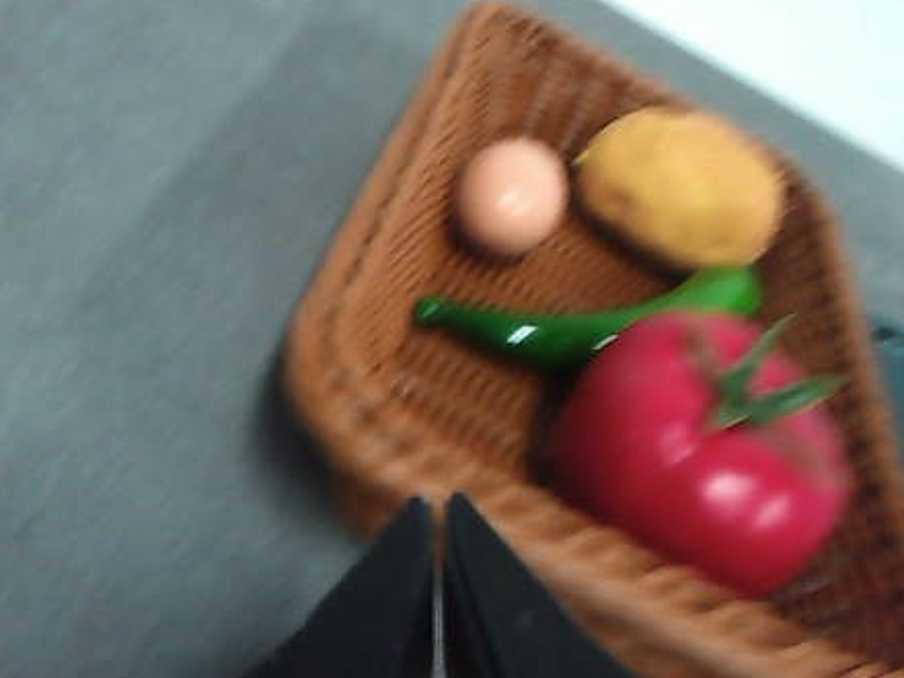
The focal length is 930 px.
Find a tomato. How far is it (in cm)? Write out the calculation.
Pixel: (695, 440)
Edges: (587, 369), (846, 507)
Size in pixels = √((846 − 587)² + (507 − 369)²) = 293 px
Real size ≈ 8.1 cm
Distance = focal length × real size / size in pixels = 930 × 8.1 / 293 = 25.7 cm
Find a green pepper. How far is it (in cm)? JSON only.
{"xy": [535, 340], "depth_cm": 32.3}
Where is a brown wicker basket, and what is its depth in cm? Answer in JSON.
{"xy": [800, 646], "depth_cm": 22.7}
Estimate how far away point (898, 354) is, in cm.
50.8
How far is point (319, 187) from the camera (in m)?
0.374
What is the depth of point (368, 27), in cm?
49.7
